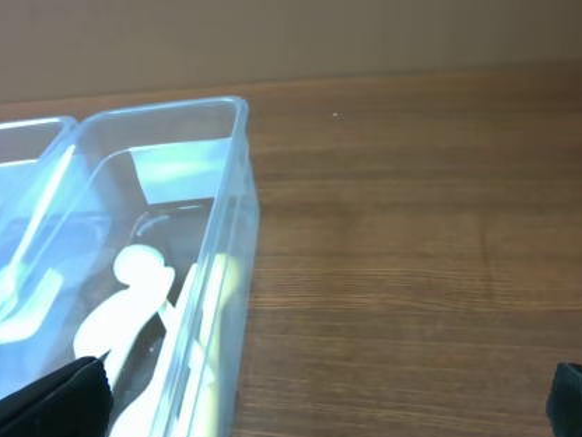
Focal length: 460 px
Check whether the distance from the camera to the point at [172, 296] exceeds 20 centimeters.
Yep

i need the depth for the point at [543, 257]
Give it in cm.
30.9

What's farther from the viewpoint: the point at [316, 193] or the point at [495, 45]?
point at [495, 45]

What's the camera's distance to the point at [483, 268], in cm?
31.1

Which is at a greater distance from the camera, the point at [3, 37] or the point at [421, 109]?
point at [3, 37]

How distant is the point at [483, 268] from the point at [3, 37], in cm?
67.4

Please estimate how far the point at [495, 45] lies from the point at [172, 296]. Give it in cm.
47.8

